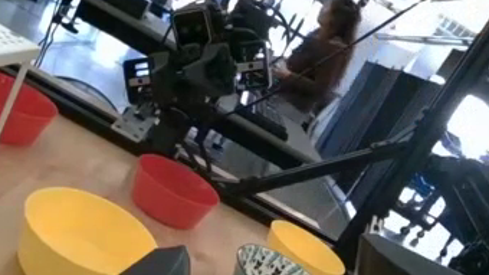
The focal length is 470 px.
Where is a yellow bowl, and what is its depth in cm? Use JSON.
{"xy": [87, 239], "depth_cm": 42.3}
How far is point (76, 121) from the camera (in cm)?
72.5
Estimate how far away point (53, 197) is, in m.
0.40
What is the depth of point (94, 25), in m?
1.12
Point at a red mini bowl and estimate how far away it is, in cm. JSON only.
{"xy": [176, 196], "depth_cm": 55.5}
